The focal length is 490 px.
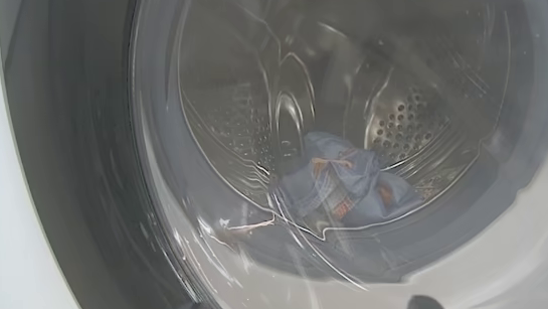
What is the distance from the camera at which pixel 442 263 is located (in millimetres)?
418

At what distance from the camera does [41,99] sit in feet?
1.074

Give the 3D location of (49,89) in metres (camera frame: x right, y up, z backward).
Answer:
(-0.138, 0.039, -0.327)

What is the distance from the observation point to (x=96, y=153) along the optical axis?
35.1 cm

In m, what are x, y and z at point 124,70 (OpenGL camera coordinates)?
(-0.097, 0.053, -0.343)

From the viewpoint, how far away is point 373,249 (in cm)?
43.3

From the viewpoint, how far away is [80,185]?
348 millimetres

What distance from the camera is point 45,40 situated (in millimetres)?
314

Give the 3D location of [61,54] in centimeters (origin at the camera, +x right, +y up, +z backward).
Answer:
(-12.7, 5.9, -32.2)

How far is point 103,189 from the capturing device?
0.352 metres

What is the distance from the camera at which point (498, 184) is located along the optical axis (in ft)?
1.289

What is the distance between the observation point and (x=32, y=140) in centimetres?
33.8

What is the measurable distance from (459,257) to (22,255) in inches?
14.59
